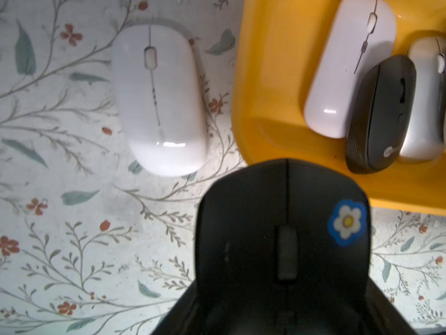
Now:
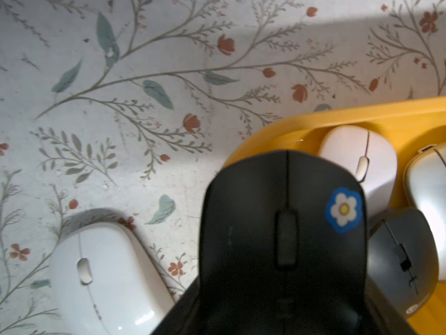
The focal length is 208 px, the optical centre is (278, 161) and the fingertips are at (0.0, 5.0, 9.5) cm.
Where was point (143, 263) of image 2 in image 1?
[197, 81]
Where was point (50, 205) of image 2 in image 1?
out of view
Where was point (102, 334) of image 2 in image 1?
[153, 121]
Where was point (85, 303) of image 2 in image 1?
[146, 85]
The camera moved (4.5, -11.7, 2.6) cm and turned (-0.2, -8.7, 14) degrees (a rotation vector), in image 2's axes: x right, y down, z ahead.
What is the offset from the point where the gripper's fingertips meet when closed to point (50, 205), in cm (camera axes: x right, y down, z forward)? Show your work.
In image 1: out of view, so can't triangulate
Depth by eye ≈ 14.9 cm
Right of the camera ≈ -16.4 cm
Down from the camera ≈ 3.0 cm
Offset = (right, down, depth) - fingertips = (-16.4, 3.0, 14.9) - (0.0, 5.0, 9.5) = (-16.4, -2.0, 5.4) cm
Would the fingertips close on that exact spot? no
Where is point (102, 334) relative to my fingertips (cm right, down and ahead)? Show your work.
In image 1: (153, 121)
Lens distortion: small
With the camera's turn undone = (153, 121) rotated by (0.2, 8.7, -14) degrees = (187, 149)
Disparity in y = 149 - 334 = -185 px
Pixels from centre = 149 - 161 = -12 px
Depth = (focal length · move down - pixels from centre · move ahead) / disparity = (208 · (-11.7) - (-12) · 2.6) / (-185) = (-2433.6 - (-31.2)) / (-185) = -2402.4 / (-185) = 13.0 cm
Right of the camera ≈ -11.1 cm
Down from the camera ≈ 10.1 cm
Offset = (right, down, depth) - fingertips = (-11.1, 10.1, 13.0) - (0.0, 5.0, 9.5) = (-11.1, 5.1, 3.5) cm
Would the fingertips close on that exact spot? no
